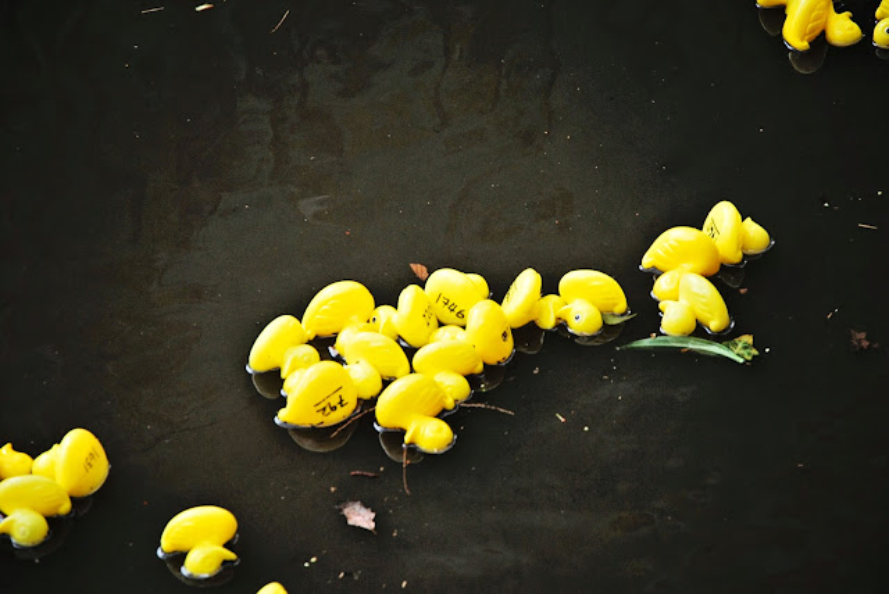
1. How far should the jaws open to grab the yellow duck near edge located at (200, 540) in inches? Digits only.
2.2
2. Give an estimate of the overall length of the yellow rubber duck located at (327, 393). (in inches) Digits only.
3.1
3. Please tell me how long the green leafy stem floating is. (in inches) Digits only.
4.0
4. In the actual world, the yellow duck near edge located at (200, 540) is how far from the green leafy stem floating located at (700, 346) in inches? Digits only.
15.2
